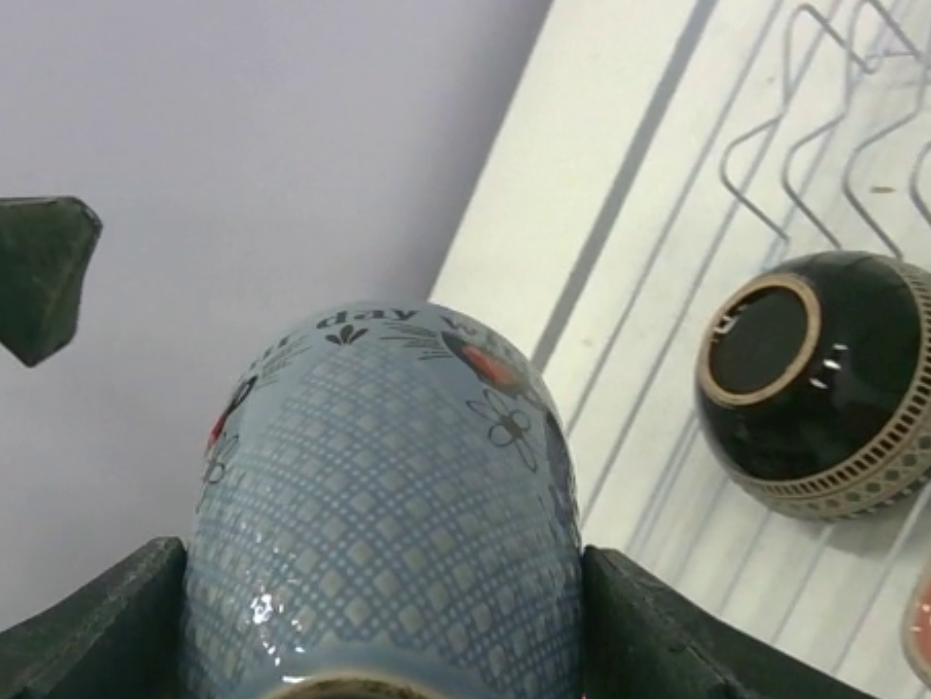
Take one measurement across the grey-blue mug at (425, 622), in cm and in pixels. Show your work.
Real size ≈ 5.4 cm
Opposite edges: (186, 604), (580, 634)
Size in the image = √((580 − 186)² + (634 − 604)²) = 395 px
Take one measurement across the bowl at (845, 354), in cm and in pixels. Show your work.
Real size ≈ 10.3 cm
Opposite edges: (841, 251), (841, 519)
Size in the image = 519 − 251 = 268 px
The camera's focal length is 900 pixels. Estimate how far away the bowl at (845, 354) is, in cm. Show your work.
Depth = focal length × real size / size in the image = 900 × 10.3 / 268 = 34.6 cm
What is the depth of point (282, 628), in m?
0.106
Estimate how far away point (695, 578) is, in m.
0.442
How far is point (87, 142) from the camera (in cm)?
67.9
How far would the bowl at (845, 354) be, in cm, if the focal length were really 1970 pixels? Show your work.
Depth = focal length × real size / size in the image = 1970 × 10.3 / 268 = 75.7 cm
